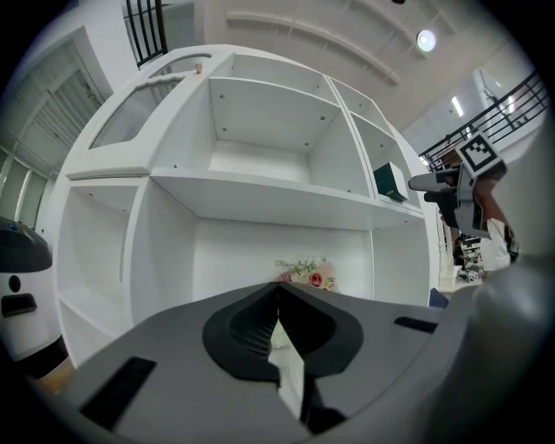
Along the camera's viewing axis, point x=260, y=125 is 15.3 in out.
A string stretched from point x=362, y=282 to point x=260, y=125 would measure 28.1 in.
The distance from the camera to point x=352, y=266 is 18.0 in.
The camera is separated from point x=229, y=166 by 16.9 in.
